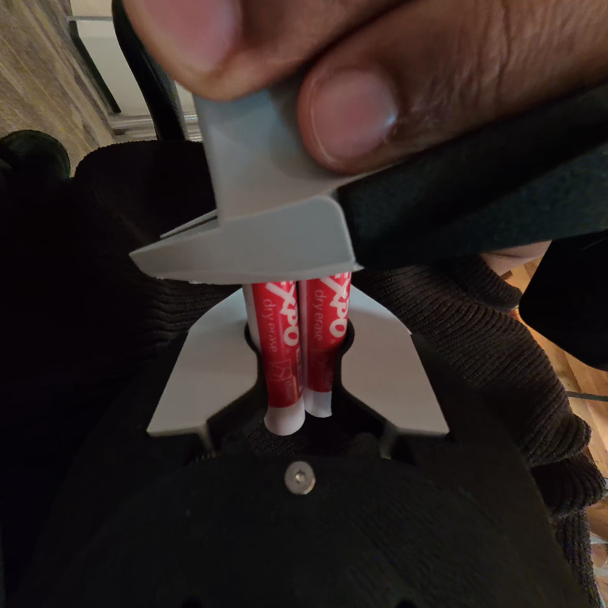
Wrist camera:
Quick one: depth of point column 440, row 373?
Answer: roughly 3.1 inches
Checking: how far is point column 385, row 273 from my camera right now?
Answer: roughly 8.7 inches
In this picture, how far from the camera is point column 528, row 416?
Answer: roughly 7.3 inches
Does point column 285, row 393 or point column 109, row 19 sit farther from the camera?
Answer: point column 109, row 19
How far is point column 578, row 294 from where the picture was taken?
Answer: roughly 3.8 inches
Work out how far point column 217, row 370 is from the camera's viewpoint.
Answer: roughly 3.1 inches
